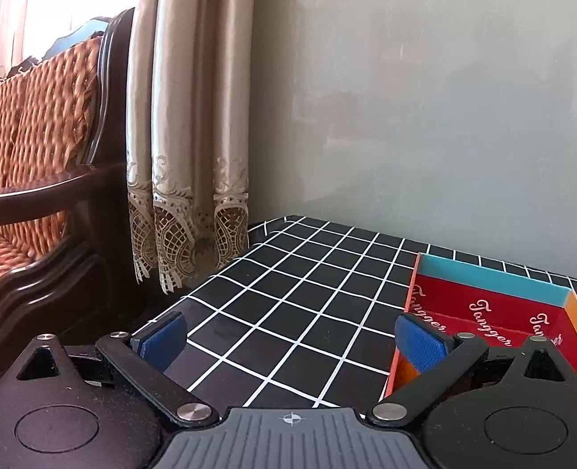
depth from camera for the spot at (94, 201)
Around 531 mm.

depth from camera for the spot at (280, 213)
Around 601 mm.

depth from camera for the spot at (285, 207)
Around 592 mm.

depth from camera for the spot at (437, 80)
Around 417 mm.

depth from camera for the spot at (392, 215)
Around 511 mm.

